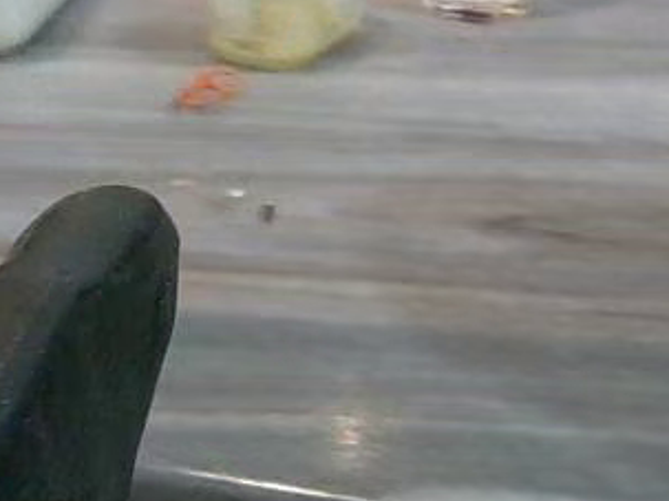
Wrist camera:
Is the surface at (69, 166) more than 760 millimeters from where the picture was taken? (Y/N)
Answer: N.
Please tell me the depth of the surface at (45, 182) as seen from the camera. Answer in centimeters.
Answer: Depth: 30.0 centimeters.
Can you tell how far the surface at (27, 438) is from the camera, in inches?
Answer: It's about 2.6 inches away.
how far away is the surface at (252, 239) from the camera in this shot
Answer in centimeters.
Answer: Close to 26.9 centimeters.
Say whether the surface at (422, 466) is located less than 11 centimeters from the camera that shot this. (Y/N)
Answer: N.
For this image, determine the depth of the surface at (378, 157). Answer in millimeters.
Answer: About 315 millimeters from the camera.
